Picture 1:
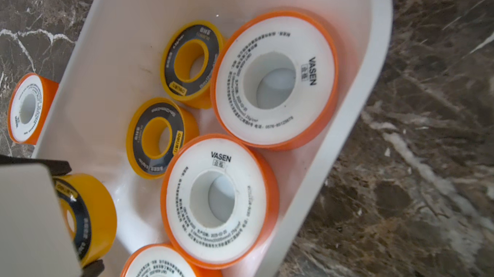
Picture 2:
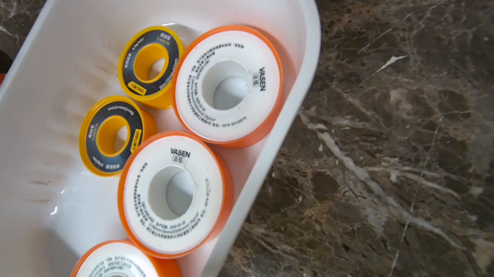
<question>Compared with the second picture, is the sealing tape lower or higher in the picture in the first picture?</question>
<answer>higher</answer>
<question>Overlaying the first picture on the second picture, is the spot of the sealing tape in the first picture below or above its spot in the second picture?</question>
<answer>above</answer>
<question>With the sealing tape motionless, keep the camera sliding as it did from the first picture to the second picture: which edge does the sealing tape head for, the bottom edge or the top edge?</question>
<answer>the bottom edge</answer>
